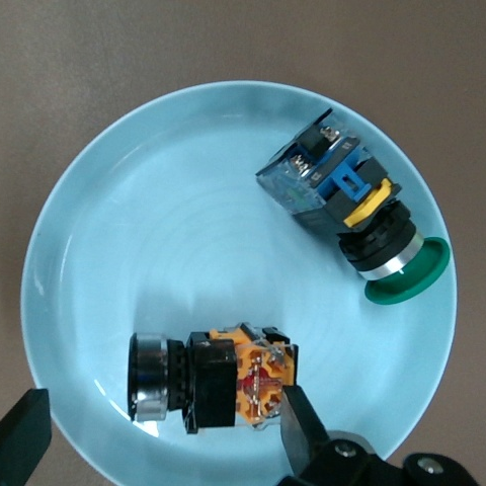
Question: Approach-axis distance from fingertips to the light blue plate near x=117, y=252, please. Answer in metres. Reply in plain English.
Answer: The forward offset of the light blue plate near x=117, y=252 from the gripper's fingertips along the approach axis is 0.016 metres.

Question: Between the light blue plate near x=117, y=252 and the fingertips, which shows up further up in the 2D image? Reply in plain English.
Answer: In the 2D image, the light blue plate near x=117, y=252 appears further up.

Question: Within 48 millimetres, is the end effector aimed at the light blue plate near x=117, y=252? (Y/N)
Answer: N

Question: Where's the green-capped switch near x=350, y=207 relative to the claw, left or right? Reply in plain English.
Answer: To grasp the green-capped switch near x=350, y=207, the jaws have to slide right.

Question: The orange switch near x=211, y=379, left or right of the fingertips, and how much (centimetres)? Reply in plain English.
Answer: Measured left/right from the fingertips, the orange switch near x=211, y=379 sits 1.7 centimetres to the right.

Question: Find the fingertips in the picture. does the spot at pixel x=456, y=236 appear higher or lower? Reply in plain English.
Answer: The spot at pixel x=456, y=236 is higher in the picture.

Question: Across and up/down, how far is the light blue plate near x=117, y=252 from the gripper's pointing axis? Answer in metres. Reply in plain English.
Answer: The in-plane displacement from the gripper axis to the light blue plate near x=117, y=252 amounts to 0.023 metres to the left and 0.059 metres up.

